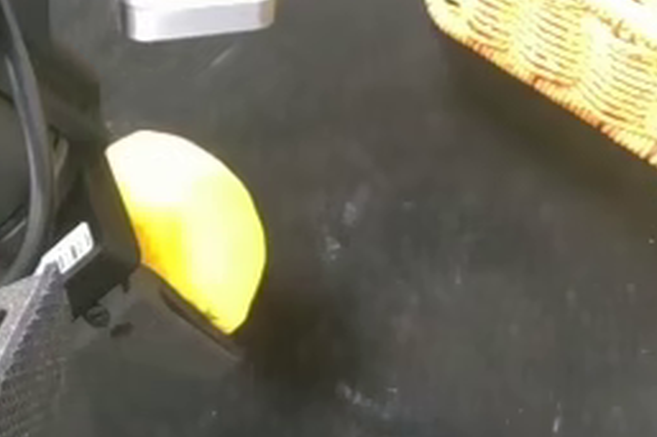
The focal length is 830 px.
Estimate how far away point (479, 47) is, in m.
0.34
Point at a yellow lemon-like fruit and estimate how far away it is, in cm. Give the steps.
Pixel: (198, 228)
Edge pixels: (164, 133), (234, 331)
Span in the image = sqrt((234 - 164)^2 + (331 - 133)^2) = 210 px
Physical span ≈ 7.3 cm
Depth = focal length * physical span / span in the image = 830 * 7.3 / 210 = 28.9 cm
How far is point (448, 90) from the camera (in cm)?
34.1
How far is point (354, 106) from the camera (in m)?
0.35
